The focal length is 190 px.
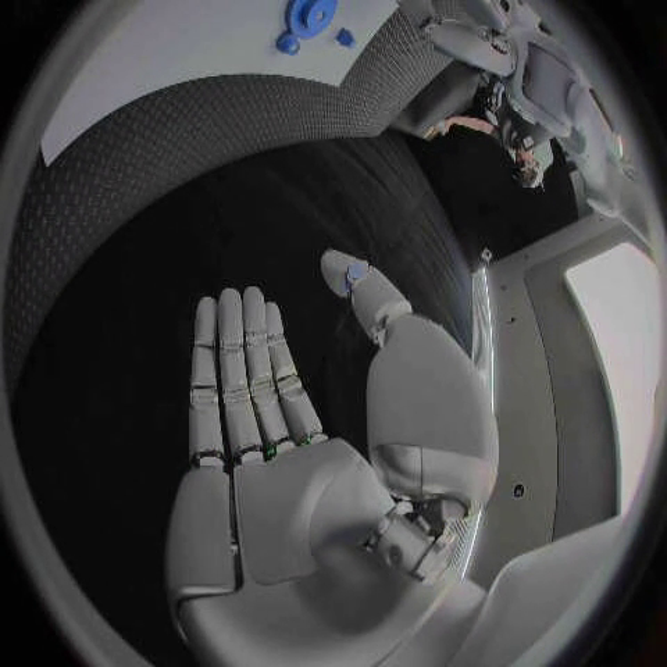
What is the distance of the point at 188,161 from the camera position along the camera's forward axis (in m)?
0.15

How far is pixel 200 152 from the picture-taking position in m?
0.16

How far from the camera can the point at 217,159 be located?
0.19m

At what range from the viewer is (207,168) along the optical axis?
0.19 meters
